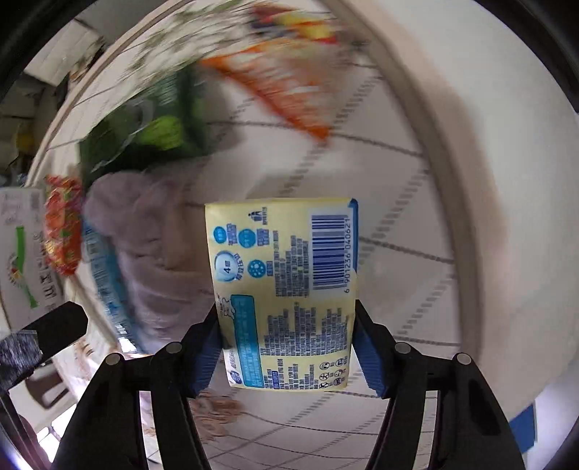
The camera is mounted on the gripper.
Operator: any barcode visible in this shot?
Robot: Yes, there's one.
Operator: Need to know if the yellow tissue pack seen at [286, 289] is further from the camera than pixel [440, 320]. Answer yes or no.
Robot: no
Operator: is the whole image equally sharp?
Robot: No, the middle is fairly sharp but the surroundings are smeared with motion blur.
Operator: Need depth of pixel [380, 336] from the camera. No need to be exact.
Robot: Its depth is about 8 cm.
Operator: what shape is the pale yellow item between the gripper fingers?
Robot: It's an upright rectangle.
